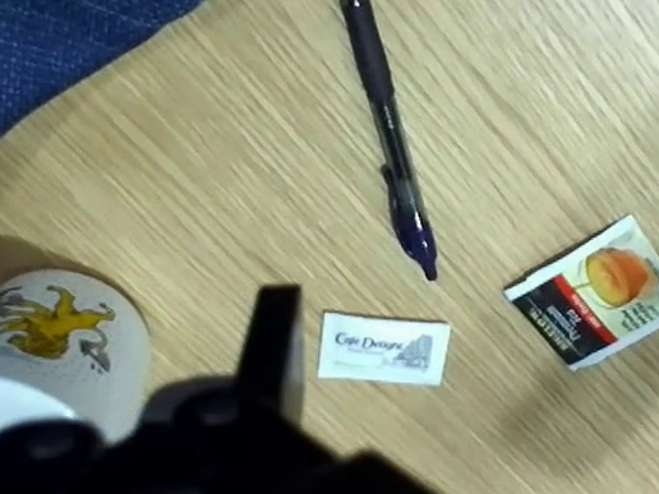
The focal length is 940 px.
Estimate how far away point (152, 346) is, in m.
0.434
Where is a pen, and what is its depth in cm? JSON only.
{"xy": [411, 226], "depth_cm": 38.6}
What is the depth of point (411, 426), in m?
0.449
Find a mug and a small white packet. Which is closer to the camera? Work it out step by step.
Mug: at (42, 360), depth ≈ 35.0 cm
Small white packet: at (388, 350), depth ≈ 42.5 cm
Comparison: 35.0 < 42.5
Closer: mug
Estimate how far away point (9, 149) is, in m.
0.388
